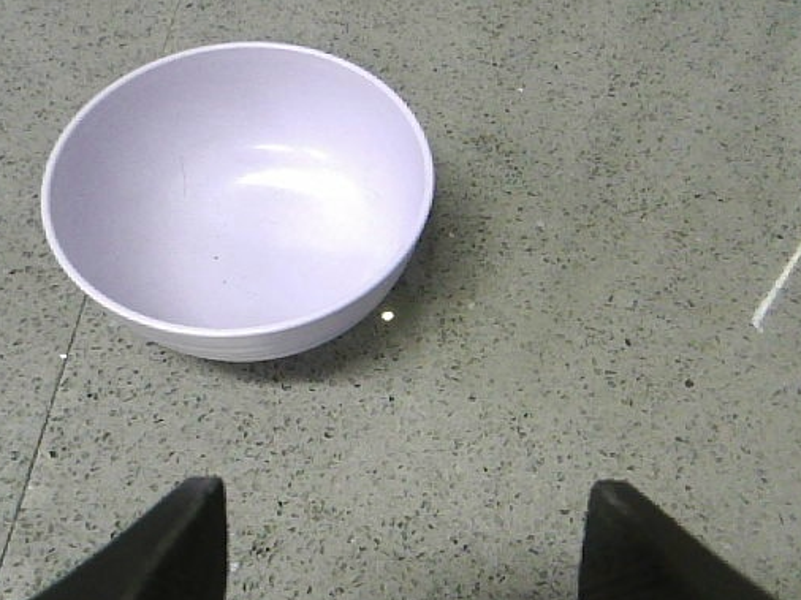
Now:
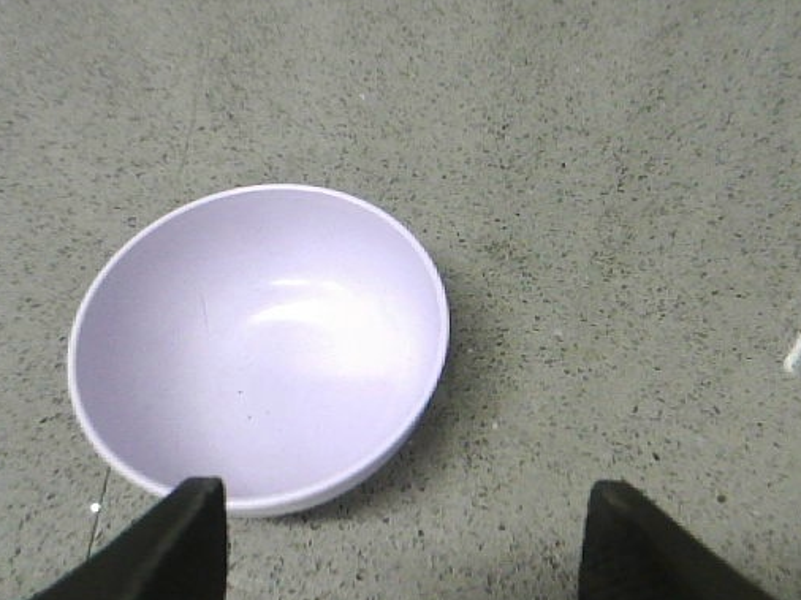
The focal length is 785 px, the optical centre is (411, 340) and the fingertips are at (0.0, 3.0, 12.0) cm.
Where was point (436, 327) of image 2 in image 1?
[421, 203]
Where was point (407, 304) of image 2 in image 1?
[393, 180]
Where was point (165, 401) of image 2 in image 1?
[140, 257]
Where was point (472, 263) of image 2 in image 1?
[458, 153]
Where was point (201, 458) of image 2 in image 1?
[175, 315]
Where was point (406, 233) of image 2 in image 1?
[402, 106]
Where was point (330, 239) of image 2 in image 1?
[318, 107]
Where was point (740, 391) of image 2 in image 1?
[715, 290]
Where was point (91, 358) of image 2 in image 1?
[65, 205]
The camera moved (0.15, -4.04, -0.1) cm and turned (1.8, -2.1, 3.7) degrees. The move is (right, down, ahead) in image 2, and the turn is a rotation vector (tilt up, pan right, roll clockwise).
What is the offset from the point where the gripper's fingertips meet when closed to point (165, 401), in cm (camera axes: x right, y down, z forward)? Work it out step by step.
Match in image 1: (140, 257)
Lens distortion: small
With the camera's turn undone = (140, 257) rotated by (-1.8, 2.1, -3.7) degrees = (169, 299)
Parallax in y = 299 - 401 = -102 px
Pixels from centre = 299 - 340 = -41 px
Depth = (focal length * move down - pixels from centre * move ahead) / parallax = (785 * (-4.04) - (-41) * (-0.1)) / (-102) = (-3171.4 - 4.1) / (-102) = -3175.5 / (-102) = 31.1 cm
Right of the camera = (x - centre x) * depth / focal length = (165 - 411) * 31.1 / 785 = -9.7 cm
Down from the camera = (y - centre y) * depth / focal length = (401 - 340) * 31.1 / 785 = 2.4 cm
Offset = (right, down, depth) - fingertips = (-9.7, 2.4, 31.1) - (0.0, 3.0, 12.0) = (-9.7, -0.6, 19.1) cm
Would the fingertips close on that exact spot? no
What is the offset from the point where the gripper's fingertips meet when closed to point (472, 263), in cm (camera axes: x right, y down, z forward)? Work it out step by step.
Match in image 1: (458, 153)
Lens distortion: small
With the camera's turn undone = (458, 153) rotated by (-1.8, 2.1, -3.7) degrees = (475, 175)
Parallax in y = 175 - 263 = -88 px
Pixels from centre = 175 - 340 = -165 px
Depth = (focal length * move down - pixels from centre * move ahead) / parallax = (785 * (-4.04) - (-165) * (-0.1)) / (-88) = (-3171.4 - 16.5) / (-88) = -3187.9 / (-88) = 36.2 cm
Right of the camera = (x - centre x) * depth / focal length = (472 - 411) * 36.2 / 785 = 2.8 cm
Down from the camera = (y - centre y) * depth / focal length = (263 - 340) * 36.2 / 785 = -3.6 cm
Offset = (right, down, depth) - fingertips = (2.8, -3.6, 36.2) - (0.0, 3.0, 12.0) = (2.8, -6.6, 24.2) cm
Would the fingertips close on that exact spot? no
